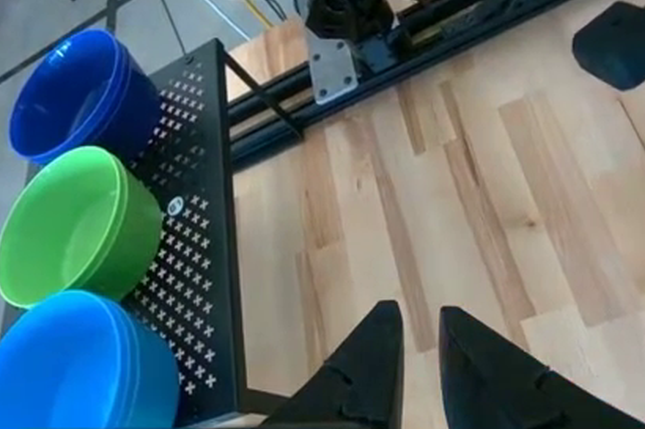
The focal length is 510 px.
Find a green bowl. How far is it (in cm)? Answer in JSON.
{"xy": [84, 223], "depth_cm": 40.5}
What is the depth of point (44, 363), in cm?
33.3
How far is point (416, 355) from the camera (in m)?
0.42
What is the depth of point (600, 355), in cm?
36.2
